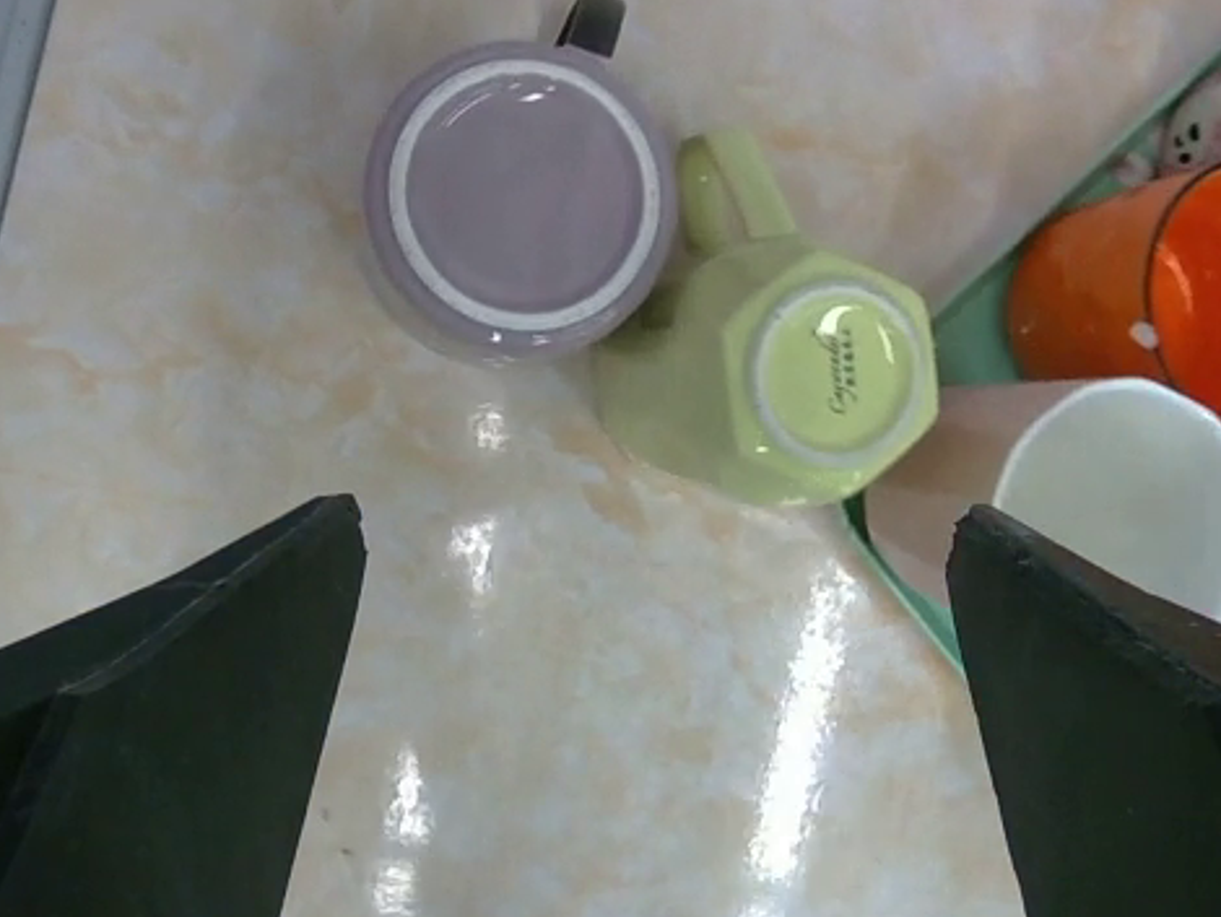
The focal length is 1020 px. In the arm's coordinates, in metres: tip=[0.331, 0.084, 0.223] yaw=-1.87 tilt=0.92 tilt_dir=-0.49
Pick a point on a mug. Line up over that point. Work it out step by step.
Mug: pixel (515, 177)
Where the gripper would land: (517, 472)
Offset right in the picture: about -0.008 m
Offset up in the picture: about 0.080 m
Picture right, in the arm's axes = (cos(yaw), sin(yaw)) = (cos(-1.87), sin(-1.87)) = (-0.295, -0.956)
Picture up, in the arm's axes = (-sin(yaw), cos(yaw)) = (0.956, -0.295)
Move = offset right * picture right + offset up * picture up = -0.008 * (-0.295, -0.956) + 0.080 * (0.956, -0.295) = (0.079, -0.016) m
New position = tip + move = (0.331, 0.084) + (0.079, -0.016) = (0.410, 0.068) m
Length of the move = sqrt(0.079^2 + (-0.016)^2) = 0.081 m
Lined up before the move (within 0.02 m)? 0.081 >= 0.02, so no
